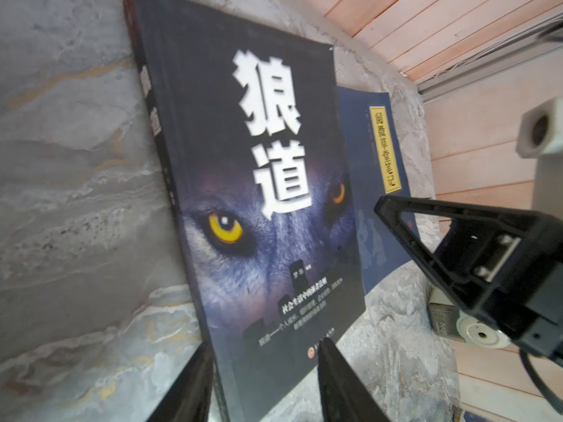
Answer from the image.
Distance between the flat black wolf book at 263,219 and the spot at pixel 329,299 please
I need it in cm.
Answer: 8.1
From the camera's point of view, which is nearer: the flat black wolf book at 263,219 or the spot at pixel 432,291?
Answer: flat black wolf book at 263,219
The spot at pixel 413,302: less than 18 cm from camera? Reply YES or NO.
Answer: NO
